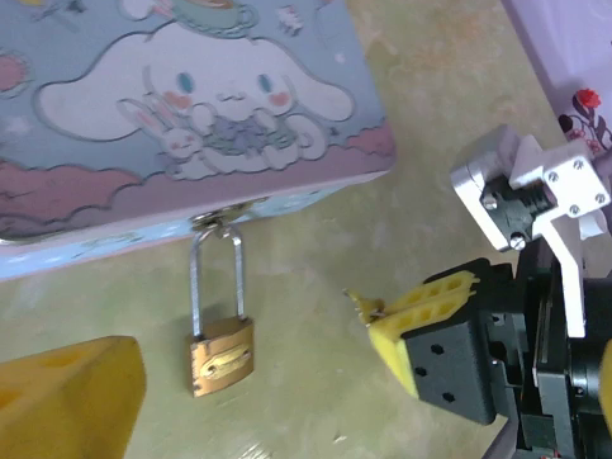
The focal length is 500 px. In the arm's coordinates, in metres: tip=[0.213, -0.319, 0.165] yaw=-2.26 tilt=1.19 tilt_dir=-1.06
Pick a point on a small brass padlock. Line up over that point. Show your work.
Small brass padlock: at (219, 348)
Spot straight below the gripper: (109, 394)
Error right in the image ~ 0.033 m
Error up in the image ~ 0.020 m
Image right, in the arm's axes = (cos(yaw), sin(yaw)) = (cos(-2.26), sin(-2.26)) = (-0.636, -0.772)
Image up, in the arm's axes = (-sin(yaw), cos(yaw)) = (0.772, -0.636)
Move = error right * image right + error up * image up = 0.033 * (-0.636, -0.772) + 0.020 * (0.772, -0.636) = (-0.006, -0.038) m
New position = tip + move = (0.213, -0.319) + (-0.006, -0.038) = (0.207, -0.357) m
Distance to move = sqrt((-0.006)**2 + (-0.038)**2) = 0.038 m
Lined up to begin with (within 0.02 m)? 0.038 >= 0.02, so no
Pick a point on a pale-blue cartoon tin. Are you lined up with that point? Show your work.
Pale-blue cartoon tin: at (151, 62)
Spot straight below the gripper: (109, 394)
Error right in the image ~ -0.036 m (as if seen from straight overhead; perspective puts the point's pixel right of the landing spot)
Error up in the image ~ 0.096 m
Image right, in the arm's axes = (cos(yaw), sin(yaw)) = (cos(-2.26), sin(-2.26)) = (-0.636, -0.772)
Image up, in the arm's axes = (-sin(yaw), cos(yaw)) = (0.772, -0.636)
Move = error right * image right + error up * image up = -0.036 * (-0.636, -0.772) + 0.096 * (0.772, -0.636) = (0.097, -0.033) m
New position = tip + move = (0.213, -0.319) + (0.097, -0.033) = (0.310, -0.352) m
Distance to move = sqrt(0.097**2 + (-0.033)**2) = 0.102 m
Lined up (within 0.02 m)? 0.102 >= 0.02, so no
